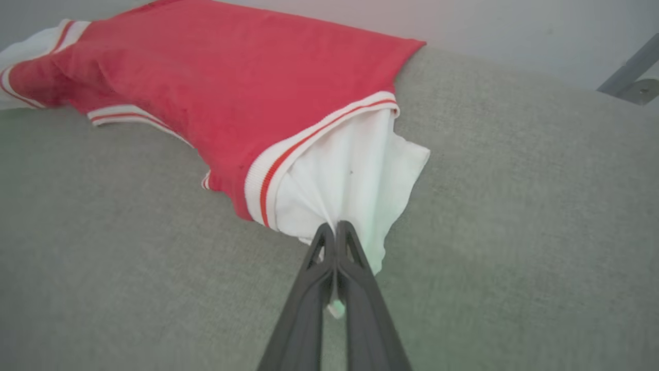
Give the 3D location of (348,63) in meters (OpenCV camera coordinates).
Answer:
(0.020, -0.114, 0.239)

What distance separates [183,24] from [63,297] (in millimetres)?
278

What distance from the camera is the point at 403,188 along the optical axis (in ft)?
0.608

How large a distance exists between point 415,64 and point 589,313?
0.779ft

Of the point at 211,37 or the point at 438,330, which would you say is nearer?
the point at 438,330

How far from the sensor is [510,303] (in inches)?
6.29

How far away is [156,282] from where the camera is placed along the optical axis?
0.179m

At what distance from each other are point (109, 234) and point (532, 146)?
34.7 centimetres

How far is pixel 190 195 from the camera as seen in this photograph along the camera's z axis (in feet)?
0.659

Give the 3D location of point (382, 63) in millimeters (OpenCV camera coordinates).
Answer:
(51, -114, 238)

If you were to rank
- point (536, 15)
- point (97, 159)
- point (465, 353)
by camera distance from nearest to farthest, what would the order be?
point (465, 353) → point (97, 159) → point (536, 15)

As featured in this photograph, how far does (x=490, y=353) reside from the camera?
0.493 ft

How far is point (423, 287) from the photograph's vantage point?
0.540 ft

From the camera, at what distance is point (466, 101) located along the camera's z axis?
22.7 cm

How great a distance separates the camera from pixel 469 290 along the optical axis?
0.163 metres

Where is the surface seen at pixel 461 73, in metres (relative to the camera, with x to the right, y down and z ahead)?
(0.129, -0.107, 0.243)

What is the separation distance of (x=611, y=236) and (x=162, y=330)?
323 mm

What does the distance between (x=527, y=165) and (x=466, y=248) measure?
9.0 cm

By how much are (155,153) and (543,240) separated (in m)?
0.313

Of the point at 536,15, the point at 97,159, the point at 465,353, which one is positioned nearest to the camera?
the point at 465,353

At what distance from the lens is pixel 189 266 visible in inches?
7.10

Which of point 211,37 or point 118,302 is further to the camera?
point 211,37

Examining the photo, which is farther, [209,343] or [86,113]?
[86,113]
